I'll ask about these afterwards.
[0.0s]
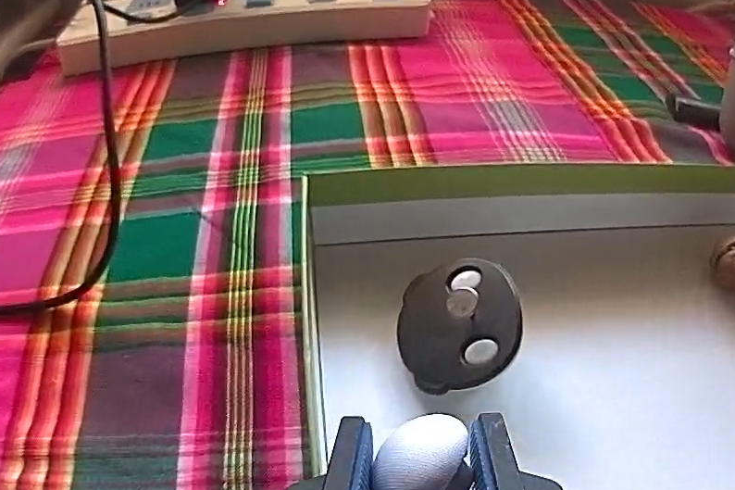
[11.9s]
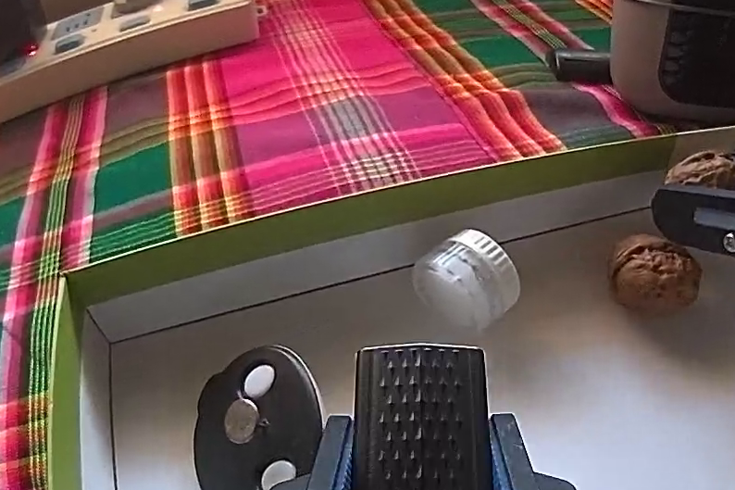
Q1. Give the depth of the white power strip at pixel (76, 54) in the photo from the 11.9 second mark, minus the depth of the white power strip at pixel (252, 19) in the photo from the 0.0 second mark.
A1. -6.5 centimetres.

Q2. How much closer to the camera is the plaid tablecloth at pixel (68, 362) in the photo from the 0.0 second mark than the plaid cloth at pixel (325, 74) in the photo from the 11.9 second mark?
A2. 9.1 centimetres.

